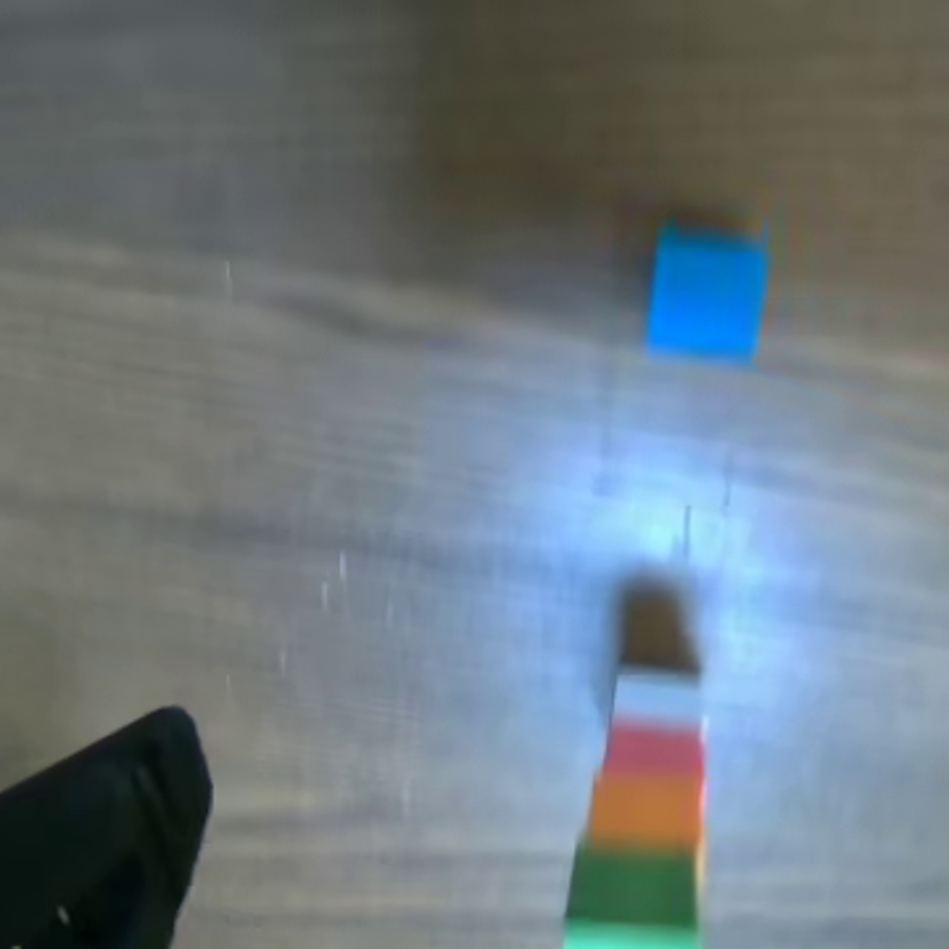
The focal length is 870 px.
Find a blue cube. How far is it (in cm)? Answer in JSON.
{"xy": [705, 293], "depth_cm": 20.8}
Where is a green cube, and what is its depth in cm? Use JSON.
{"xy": [639, 892], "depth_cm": 18.1}
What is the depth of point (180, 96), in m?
0.229
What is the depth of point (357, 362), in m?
0.242
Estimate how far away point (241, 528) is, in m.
0.255
